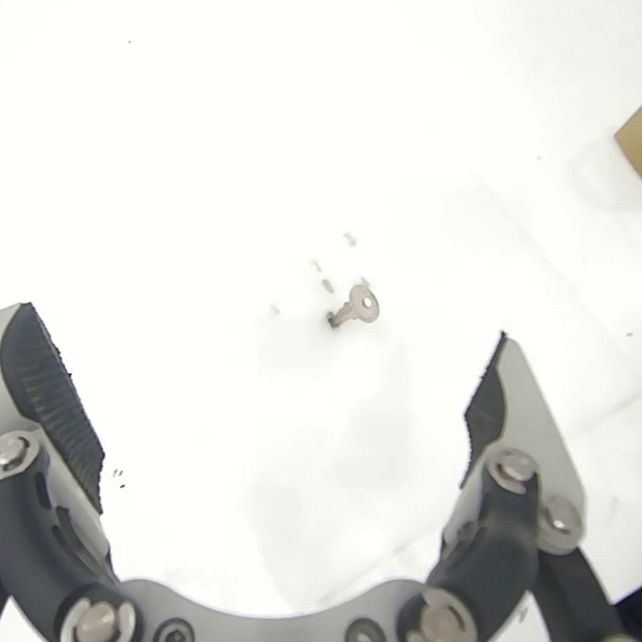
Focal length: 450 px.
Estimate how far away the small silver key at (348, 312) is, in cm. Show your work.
Actual span: about 2.8 cm
Endpoints: (330, 325), (374, 296)
Span in the image = sqrt((374 - 330)^2 + (325 - 296)^2) = 53 px
Depth = focal length * actual span / span in the image = 450 * 2.8 / 53 = 23.8 cm
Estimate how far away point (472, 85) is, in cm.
25.4
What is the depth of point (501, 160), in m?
0.245
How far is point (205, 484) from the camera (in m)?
0.248
